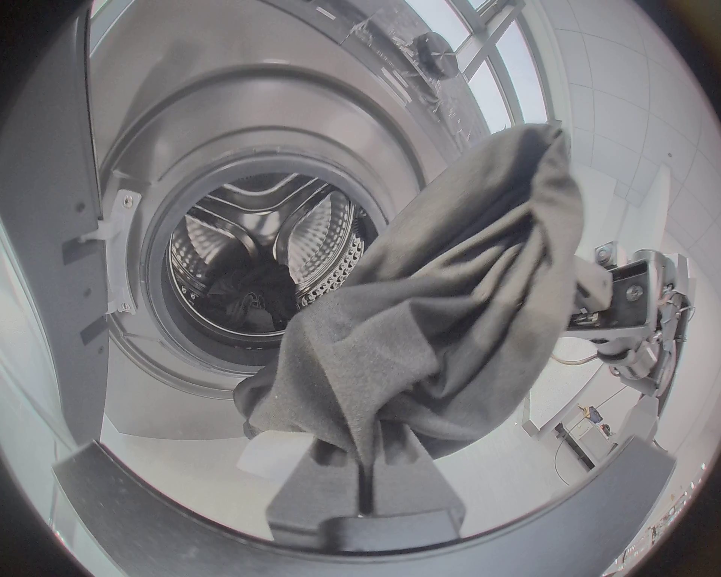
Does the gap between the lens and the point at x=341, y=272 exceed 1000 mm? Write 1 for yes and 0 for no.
0
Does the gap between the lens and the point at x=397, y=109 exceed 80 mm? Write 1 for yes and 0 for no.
1
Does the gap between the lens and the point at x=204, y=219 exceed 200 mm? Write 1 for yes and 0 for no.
1
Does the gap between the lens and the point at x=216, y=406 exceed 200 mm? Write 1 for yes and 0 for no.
1
